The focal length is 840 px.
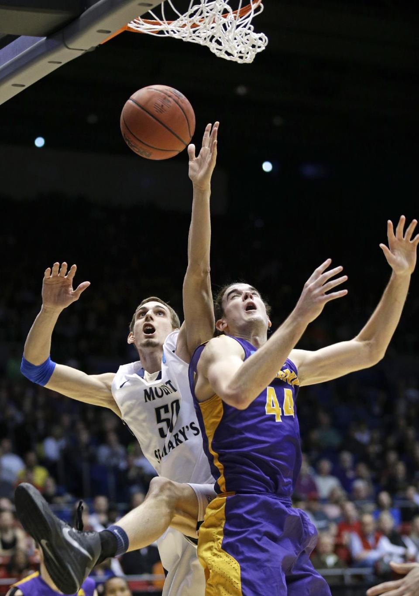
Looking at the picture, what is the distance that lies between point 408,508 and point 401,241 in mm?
7063

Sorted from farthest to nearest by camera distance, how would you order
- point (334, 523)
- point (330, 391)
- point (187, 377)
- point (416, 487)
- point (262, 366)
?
point (330, 391) > point (416, 487) > point (334, 523) > point (187, 377) > point (262, 366)

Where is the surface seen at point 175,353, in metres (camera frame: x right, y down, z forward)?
(-0.16, 0.27, 4.06)

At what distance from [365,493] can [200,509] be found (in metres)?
7.40

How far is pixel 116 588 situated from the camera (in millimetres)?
5891

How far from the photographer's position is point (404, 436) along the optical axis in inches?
504

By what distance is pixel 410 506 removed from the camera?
33.0 feet

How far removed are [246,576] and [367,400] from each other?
11.1m

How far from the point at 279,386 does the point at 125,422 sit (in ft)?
3.75

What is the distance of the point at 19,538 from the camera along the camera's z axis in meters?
7.44

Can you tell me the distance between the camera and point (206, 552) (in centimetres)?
337

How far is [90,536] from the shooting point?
3117 mm

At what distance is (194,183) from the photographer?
3.73 meters

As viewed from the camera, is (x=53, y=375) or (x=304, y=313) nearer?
(x=304, y=313)

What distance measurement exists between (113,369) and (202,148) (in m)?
9.50

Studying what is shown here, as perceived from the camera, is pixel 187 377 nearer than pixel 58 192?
Yes

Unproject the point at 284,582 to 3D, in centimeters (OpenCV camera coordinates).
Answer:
(29, 110, 324)

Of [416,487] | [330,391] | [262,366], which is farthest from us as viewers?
[330,391]

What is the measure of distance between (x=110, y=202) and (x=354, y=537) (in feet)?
28.6

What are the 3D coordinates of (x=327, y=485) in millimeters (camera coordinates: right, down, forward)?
(1515, 2423, 10844)

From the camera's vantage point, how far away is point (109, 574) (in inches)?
292

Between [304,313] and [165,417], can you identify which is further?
[165,417]

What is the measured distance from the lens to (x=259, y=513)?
3.32 metres
